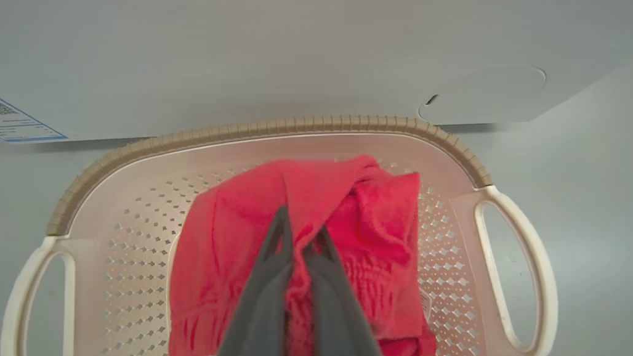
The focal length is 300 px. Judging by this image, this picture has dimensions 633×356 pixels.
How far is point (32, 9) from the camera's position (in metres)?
0.129

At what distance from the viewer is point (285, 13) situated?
0.164 m

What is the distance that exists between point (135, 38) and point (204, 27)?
0.130 ft

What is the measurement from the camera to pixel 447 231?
7.38 inches

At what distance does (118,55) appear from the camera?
17.1 cm

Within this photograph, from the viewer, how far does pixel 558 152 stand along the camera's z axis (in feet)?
1.187

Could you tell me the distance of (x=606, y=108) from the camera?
394 millimetres

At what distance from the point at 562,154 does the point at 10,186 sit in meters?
0.586

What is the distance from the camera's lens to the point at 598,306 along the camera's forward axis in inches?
12.67

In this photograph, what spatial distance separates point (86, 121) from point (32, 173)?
9.0 centimetres

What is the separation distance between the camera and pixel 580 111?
38.4cm

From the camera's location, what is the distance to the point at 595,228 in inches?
13.57

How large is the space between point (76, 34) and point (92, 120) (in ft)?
0.357

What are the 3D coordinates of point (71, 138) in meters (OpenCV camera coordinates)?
(-0.227, -0.036, 0.259)

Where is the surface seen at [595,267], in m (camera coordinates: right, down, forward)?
(0.304, 0.097, 0.333)

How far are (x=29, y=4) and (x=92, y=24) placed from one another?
0.086ft

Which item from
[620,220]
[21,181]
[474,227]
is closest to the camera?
[474,227]

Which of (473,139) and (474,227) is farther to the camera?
(473,139)

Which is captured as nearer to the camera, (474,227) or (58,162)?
(474,227)

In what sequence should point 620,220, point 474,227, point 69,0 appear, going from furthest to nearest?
point 620,220 > point 474,227 > point 69,0

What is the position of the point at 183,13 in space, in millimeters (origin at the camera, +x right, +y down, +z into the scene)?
(-69, -85, 150)

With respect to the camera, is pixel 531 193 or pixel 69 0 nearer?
pixel 69 0

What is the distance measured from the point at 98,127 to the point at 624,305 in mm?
563
